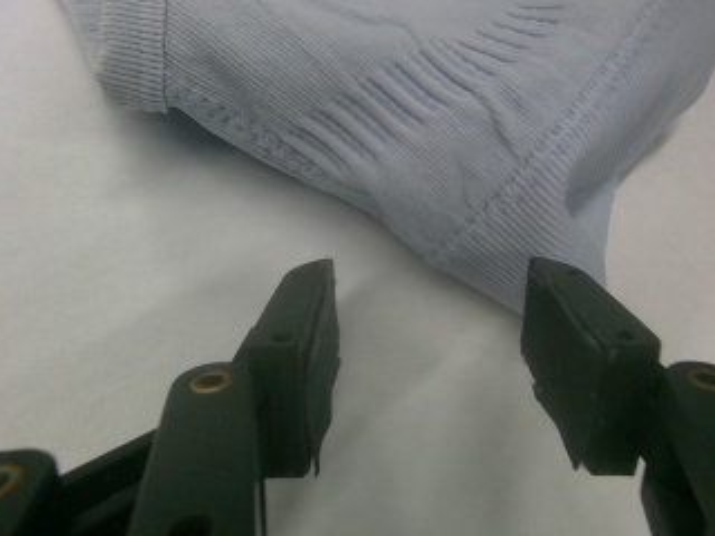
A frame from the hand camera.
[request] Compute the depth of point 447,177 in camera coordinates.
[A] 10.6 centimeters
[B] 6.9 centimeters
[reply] A
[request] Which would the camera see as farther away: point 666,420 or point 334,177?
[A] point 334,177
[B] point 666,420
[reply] A
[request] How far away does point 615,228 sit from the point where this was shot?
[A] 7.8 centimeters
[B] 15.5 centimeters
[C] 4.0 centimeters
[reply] B
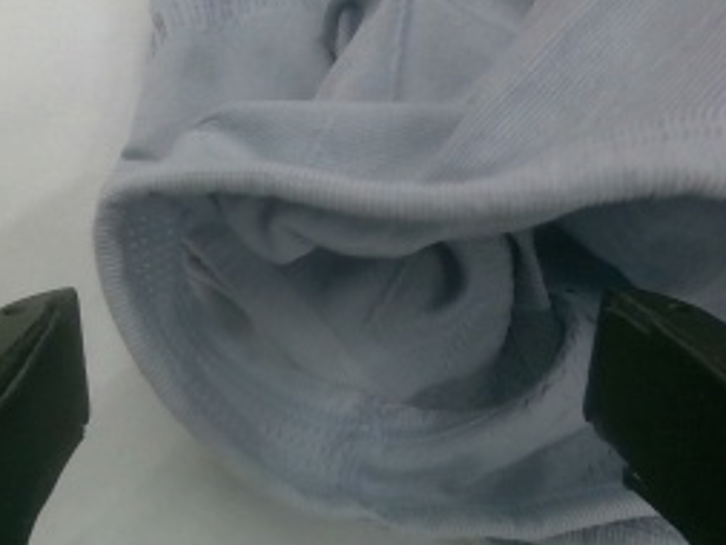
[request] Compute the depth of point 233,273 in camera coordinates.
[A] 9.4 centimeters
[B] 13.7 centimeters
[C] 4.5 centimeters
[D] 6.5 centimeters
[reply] B
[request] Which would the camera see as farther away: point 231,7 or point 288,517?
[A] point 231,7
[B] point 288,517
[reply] A
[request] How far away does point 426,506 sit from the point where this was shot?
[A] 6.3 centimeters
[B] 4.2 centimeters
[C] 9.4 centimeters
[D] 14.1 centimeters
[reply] D
